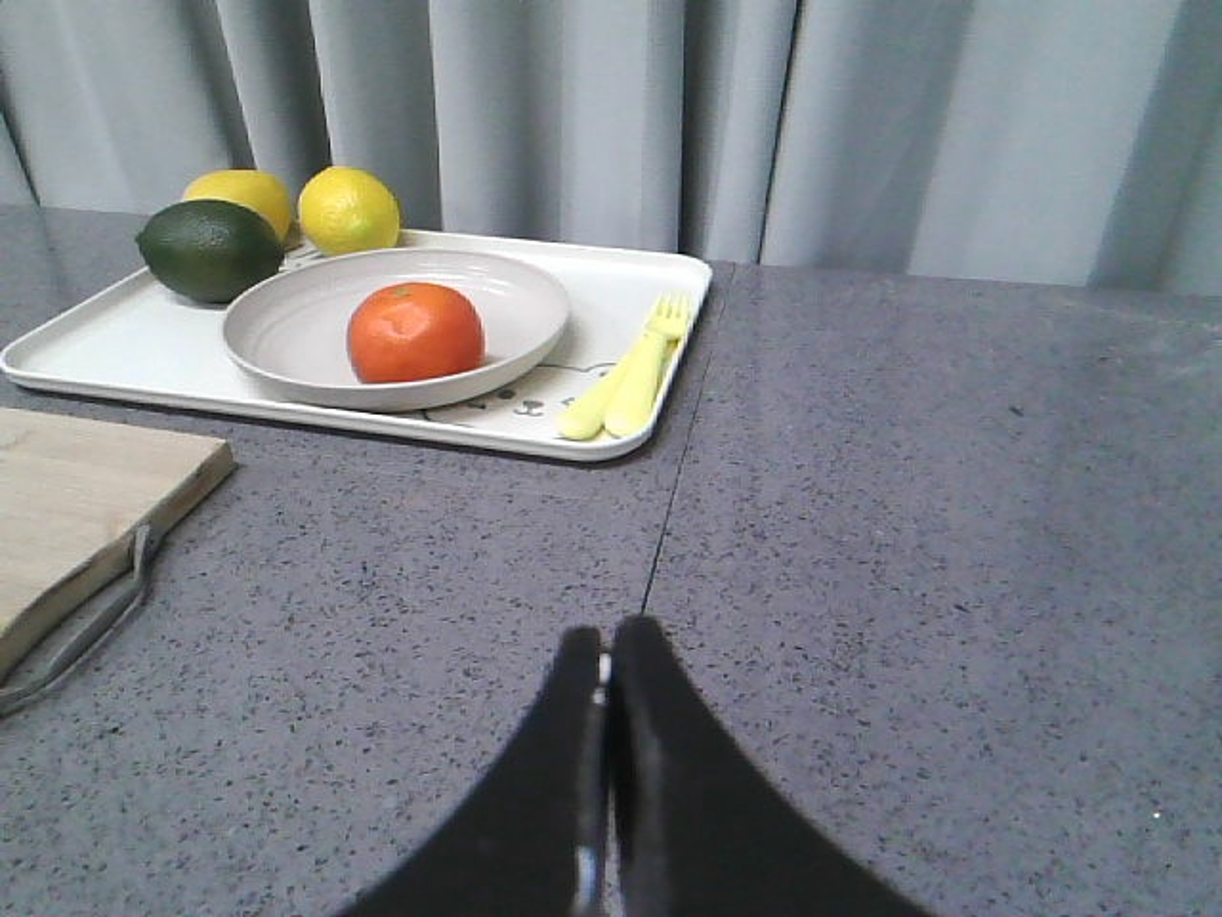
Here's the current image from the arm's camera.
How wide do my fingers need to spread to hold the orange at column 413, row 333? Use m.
Roughly 0.069 metres
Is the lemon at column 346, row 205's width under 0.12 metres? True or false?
True
